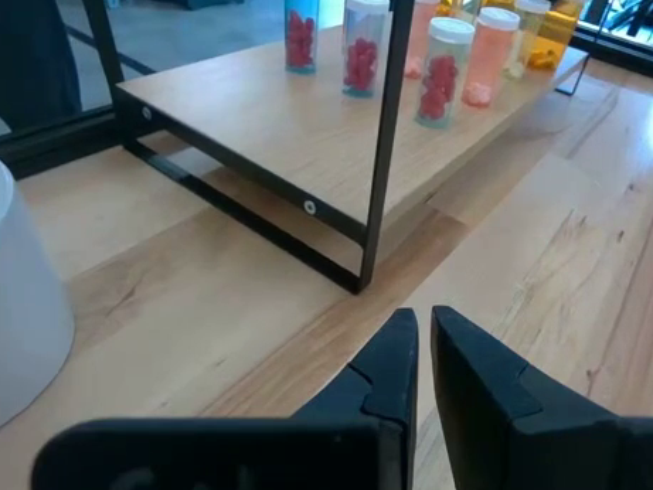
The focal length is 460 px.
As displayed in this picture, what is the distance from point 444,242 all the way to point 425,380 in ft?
0.324

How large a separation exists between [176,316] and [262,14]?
288.1 centimetres

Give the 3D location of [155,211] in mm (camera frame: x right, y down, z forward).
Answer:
(-96, -19, 273)

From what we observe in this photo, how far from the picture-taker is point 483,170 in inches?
13.46

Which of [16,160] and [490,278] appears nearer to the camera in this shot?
[490,278]

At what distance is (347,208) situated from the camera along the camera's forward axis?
0.698 feet

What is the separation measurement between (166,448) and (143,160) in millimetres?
302

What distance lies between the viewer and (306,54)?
32.1 centimetres

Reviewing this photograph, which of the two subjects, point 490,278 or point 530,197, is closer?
point 490,278

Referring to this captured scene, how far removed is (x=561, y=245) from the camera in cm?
27.9

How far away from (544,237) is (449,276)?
0.083 m

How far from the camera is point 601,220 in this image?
304 mm

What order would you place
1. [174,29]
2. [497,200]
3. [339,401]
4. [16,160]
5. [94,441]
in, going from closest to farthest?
[94,441]
[339,401]
[16,160]
[497,200]
[174,29]

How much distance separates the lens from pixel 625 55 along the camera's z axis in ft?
1.865

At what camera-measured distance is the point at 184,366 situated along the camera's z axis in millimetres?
199

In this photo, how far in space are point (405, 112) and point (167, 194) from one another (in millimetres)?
157

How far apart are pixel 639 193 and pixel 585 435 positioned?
37.7 centimetres

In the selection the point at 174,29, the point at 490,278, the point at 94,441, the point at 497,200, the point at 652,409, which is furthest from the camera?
the point at 174,29

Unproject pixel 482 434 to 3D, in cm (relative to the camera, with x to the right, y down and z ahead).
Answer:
(2.3, 2.8, 6.5)

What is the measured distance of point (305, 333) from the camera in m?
0.216

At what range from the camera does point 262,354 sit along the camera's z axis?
0.205 m

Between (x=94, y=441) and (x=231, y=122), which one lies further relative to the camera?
(x=231, y=122)

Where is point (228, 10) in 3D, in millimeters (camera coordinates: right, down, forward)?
(-558, -1359, 2736)
